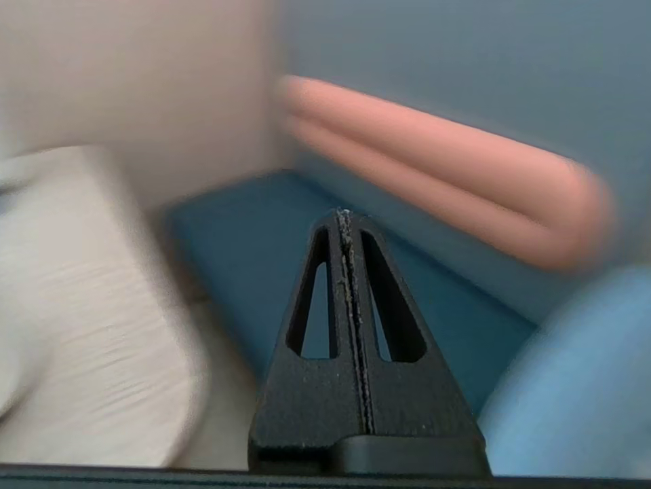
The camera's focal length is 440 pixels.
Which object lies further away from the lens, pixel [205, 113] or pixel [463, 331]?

Pixel [205, 113]

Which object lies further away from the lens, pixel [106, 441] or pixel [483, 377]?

Pixel [483, 377]

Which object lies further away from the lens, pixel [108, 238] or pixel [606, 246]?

Pixel [108, 238]

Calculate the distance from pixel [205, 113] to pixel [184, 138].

3.9 in

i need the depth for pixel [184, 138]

52.2 in

